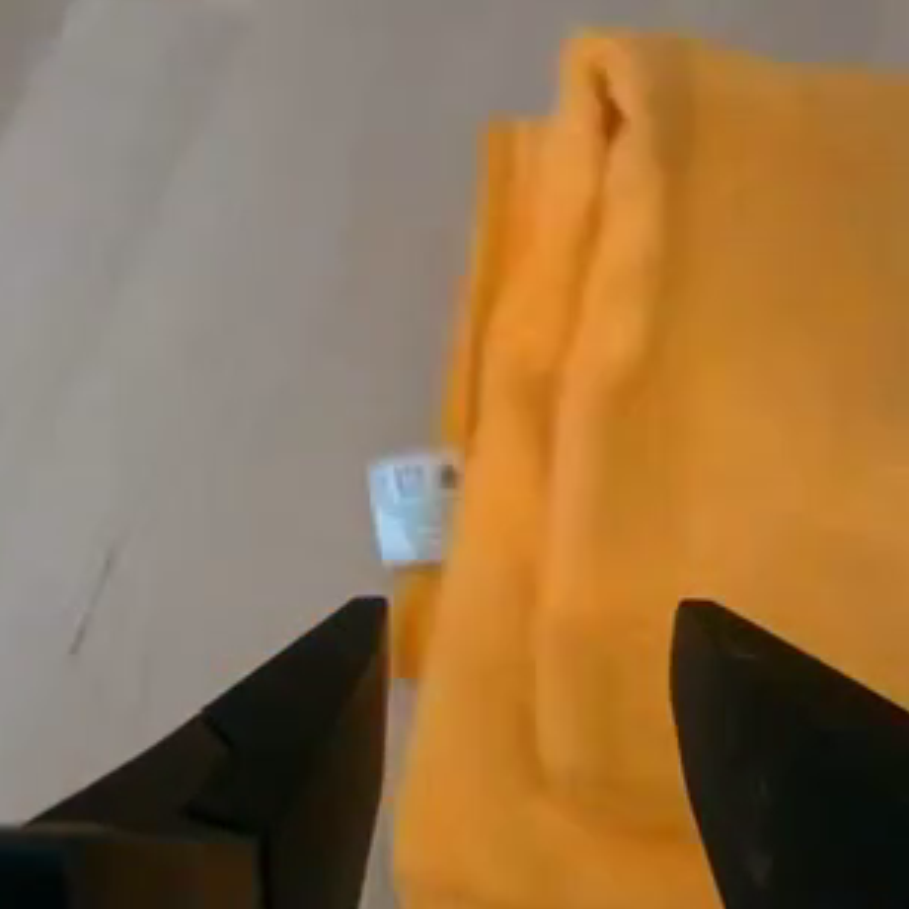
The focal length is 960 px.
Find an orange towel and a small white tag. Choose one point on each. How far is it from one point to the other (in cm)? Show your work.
Orange towel: at (759, 220), depth ≈ 17.5 cm
Small white tag: at (413, 478), depth ≈ 18.6 cm
Gap across the image ≈ 7.9 cm
Depth gap = 18.6 − 17.5 = 1.1 cm
Distance = √(gap across the image² + depth gap²) = √(7.9² + 1.1²) = 8.0 cm
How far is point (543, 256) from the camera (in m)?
0.176
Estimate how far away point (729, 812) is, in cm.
8.9
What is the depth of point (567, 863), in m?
0.149
